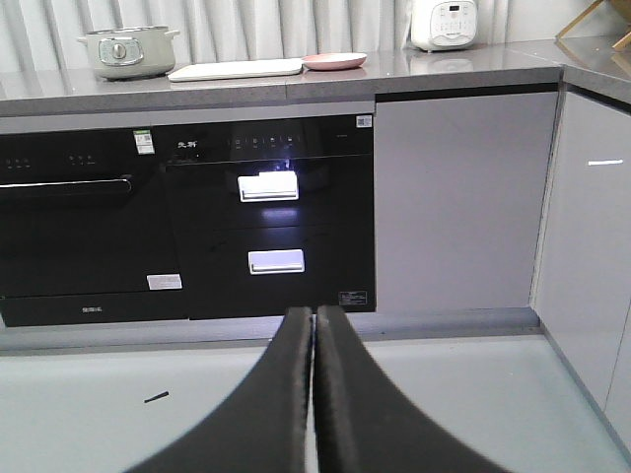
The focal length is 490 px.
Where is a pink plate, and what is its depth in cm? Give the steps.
Position in the image: (331, 61)
Edges: (303, 62), (364, 62)
Apparent span = 364 − 303 = 61 px
Real span ≈ 17.5 cm
Distance from the camera = focal length × real span / apparent span = 490 × 17.5 / 61 = 140.6 cm
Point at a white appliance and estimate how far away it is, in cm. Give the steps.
Position in the image: (444, 25)
Edges: (411, 25), (476, 25)
Apparent span = 476 − 411 = 65 px
Real span ≈ 21.1 cm
Distance from the camera = focal length × real span / apparent span = 490 × 21.1 / 65 = 159.1 cm
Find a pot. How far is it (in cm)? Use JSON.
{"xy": [123, 53], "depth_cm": 138.2}
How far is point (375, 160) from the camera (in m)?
1.31
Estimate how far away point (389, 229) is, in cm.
140.3
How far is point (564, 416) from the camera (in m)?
1.24
